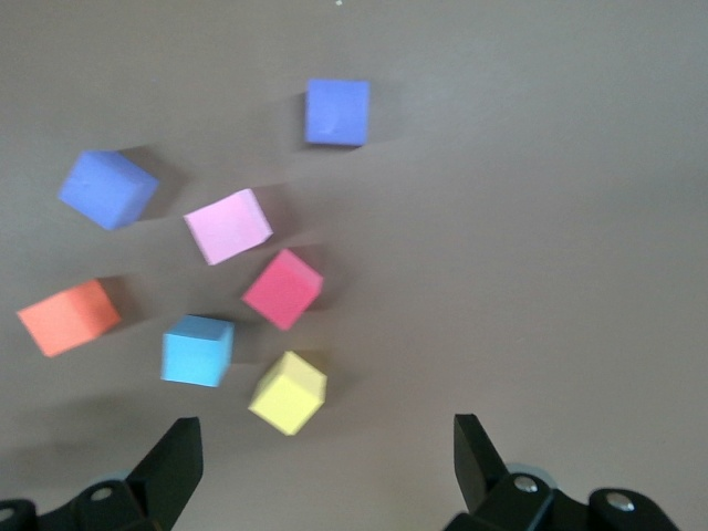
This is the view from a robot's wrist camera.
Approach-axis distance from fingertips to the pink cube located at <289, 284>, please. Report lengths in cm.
30.8cm
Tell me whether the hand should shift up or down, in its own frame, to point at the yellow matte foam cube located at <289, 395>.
down
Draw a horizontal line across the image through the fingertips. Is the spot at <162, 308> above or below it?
above
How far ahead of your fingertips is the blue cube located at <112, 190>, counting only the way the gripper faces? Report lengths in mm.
294mm
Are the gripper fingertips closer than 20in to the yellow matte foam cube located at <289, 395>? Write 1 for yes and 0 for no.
1
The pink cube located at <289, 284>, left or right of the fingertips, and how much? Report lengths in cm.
6.0cm to the left
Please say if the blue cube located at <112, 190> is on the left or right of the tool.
left
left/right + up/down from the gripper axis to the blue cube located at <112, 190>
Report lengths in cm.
24.0cm to the left, then 10.6cm up
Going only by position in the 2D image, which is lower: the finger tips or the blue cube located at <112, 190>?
the finger tips
